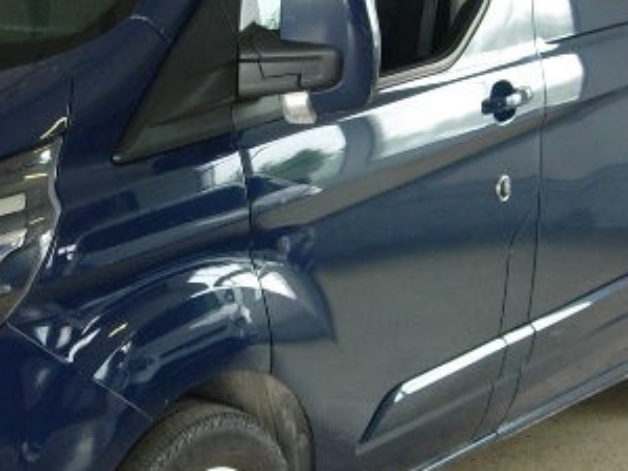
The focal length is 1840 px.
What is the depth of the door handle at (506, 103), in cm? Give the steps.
Opposite edges: (522, 87), (499, 122)
Actual size ≈ 10.1 cm
Apparent size = √((522 - 499)² + (122 - 87)²) = 42 px
Depth = focal length · actual size / apparent size = 1840 · 10.1 / 42 = 442.5 cm
